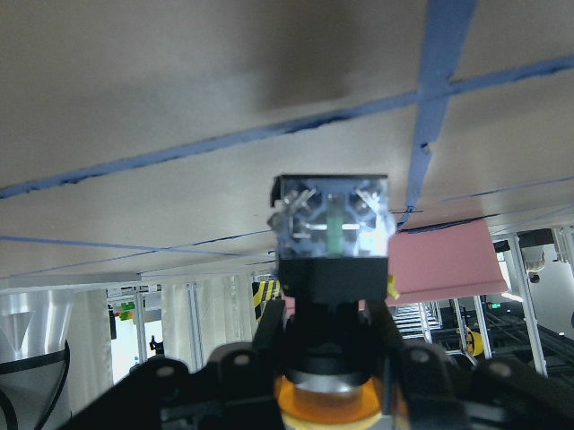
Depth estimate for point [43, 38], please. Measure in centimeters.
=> 7.8 cm.
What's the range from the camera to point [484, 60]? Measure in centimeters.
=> 11.1 cm.
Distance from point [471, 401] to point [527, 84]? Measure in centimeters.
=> 9.6 cm.
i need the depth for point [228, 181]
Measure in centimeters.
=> 19.7 cm.
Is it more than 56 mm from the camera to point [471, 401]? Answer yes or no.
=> Yes.
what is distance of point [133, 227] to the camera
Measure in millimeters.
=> 279 mm.
